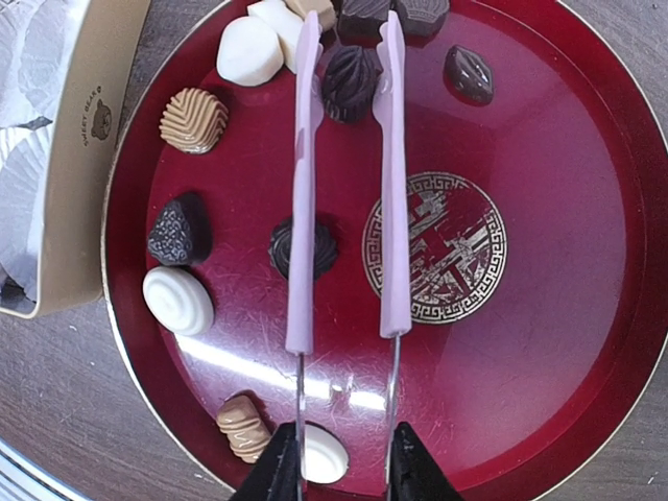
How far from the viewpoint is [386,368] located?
160 millimetres

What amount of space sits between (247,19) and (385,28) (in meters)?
0.066

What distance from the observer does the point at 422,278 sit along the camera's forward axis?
15.8 centimetres

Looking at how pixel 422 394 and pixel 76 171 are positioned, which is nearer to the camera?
pixel 76 171

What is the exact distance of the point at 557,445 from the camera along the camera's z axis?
0.158 metres

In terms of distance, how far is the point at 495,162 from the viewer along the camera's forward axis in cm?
15.8

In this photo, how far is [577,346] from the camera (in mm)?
162

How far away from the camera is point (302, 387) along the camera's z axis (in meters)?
0.158

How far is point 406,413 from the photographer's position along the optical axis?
16.2 cm

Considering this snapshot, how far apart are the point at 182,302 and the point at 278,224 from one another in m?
0.055

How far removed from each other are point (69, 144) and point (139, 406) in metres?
0.141

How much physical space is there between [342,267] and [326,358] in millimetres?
43

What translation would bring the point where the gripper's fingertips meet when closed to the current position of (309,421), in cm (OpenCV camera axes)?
(-1.6, 3.1, 6.9)

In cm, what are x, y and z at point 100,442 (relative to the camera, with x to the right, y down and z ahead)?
(-14.9, 12.1, 16.4)

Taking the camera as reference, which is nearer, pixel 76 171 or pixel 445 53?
pixel 76 171

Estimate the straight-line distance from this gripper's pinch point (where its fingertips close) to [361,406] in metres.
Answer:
0.073

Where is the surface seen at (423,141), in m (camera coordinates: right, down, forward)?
(0.039, -0.050, 0.157)

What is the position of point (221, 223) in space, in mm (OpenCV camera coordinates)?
(-54, -11, 157)

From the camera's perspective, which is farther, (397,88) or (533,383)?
(533,383)

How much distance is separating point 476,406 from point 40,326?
258mm

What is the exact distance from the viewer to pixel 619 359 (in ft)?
0.520

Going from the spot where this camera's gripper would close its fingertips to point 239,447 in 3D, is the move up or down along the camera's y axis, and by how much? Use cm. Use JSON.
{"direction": "down", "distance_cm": 3.9}

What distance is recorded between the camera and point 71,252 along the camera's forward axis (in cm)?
13.0

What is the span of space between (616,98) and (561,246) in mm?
96

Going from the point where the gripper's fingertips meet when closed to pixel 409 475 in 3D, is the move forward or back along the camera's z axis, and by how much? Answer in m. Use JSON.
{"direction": "back", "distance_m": 0.028}
